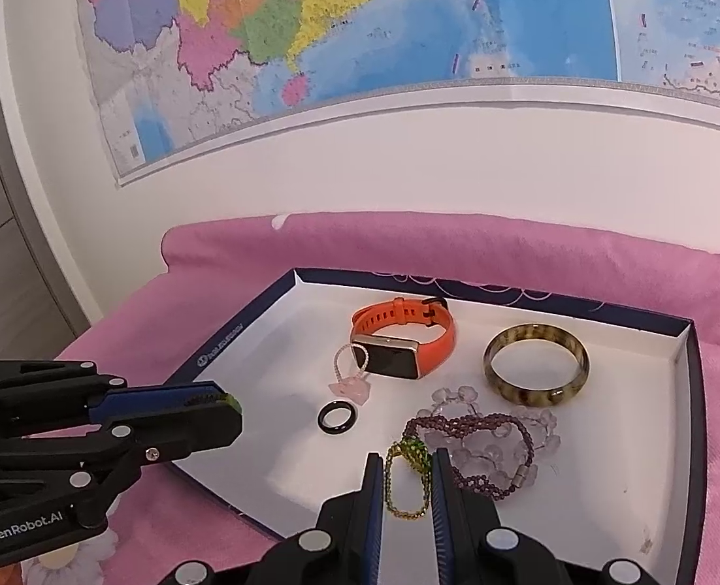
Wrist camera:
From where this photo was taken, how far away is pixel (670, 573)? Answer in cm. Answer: 8.6 cm.
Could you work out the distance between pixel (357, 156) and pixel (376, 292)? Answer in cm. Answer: 14.1 cm.
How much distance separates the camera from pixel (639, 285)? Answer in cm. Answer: 23.4 cm.
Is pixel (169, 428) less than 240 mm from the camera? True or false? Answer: True.
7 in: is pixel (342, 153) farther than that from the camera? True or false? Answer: True.
